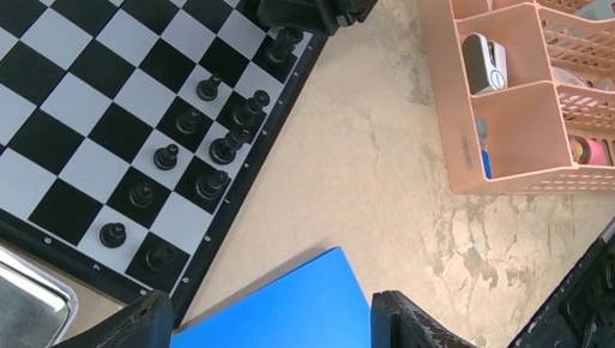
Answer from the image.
* **the spot at (x=559, y=217) distance from viewpoint:** 57.3 centimetres
* **more remote of the spot at (x=270, y=315) and the spot at (x=451, y=23):** the spot at (x=451, y=23)
* **nearer to lens (the spot at (x=242, y=202) / the spot at (x=482, y=172)):** the spot at (x=242, y=202)
* **the spot at (x=6, y=114) z distance from camera:** 30.7 centimetres
* **the spot at (x=374, y=53) observed depth:** 50.2 centimetres
* **real distance the spot at (x=6, y=114) to the spot at (x=482, y=172):** 37.5 centimetres
